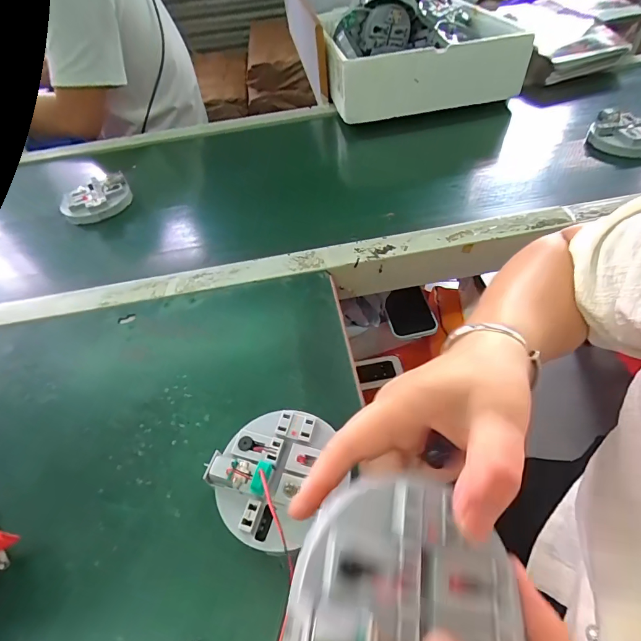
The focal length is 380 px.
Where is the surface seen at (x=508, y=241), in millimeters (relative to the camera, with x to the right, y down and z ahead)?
(229, -96, 459)

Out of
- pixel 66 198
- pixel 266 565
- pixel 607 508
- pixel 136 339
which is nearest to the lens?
pixel 607 508

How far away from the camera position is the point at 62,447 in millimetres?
340

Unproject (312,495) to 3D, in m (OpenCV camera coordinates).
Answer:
(-0.004, 0.088, 0.188)

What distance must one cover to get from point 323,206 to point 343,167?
27.6cm

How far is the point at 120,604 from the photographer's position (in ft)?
0.852

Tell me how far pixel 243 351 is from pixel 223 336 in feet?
0.099

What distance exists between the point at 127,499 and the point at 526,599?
0.283 meters

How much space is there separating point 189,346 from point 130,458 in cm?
11.9

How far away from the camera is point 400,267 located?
47.1cm

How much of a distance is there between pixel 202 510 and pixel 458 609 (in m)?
0.203

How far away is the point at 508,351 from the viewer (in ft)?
0.738

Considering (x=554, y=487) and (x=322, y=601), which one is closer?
(x=322, y=601)

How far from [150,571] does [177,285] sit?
0.965 feet

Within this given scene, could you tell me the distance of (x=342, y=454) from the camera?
0.193m

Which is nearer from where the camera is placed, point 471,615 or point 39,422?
point 471,615

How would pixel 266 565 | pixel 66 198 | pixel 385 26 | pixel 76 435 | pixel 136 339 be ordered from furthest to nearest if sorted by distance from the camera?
pixel 385 26 > pixel 66 198 > pixel 136 339 > pixel 76 435 > pixel 266 565

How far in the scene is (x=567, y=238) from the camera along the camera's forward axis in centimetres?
34.9

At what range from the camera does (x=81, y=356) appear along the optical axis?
40.1 centimetres

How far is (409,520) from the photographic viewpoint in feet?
0.536

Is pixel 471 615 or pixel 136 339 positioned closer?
pixel 471 615

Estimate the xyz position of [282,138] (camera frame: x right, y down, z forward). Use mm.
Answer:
(-85, -406, 841)

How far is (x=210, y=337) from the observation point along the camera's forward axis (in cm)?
40.1
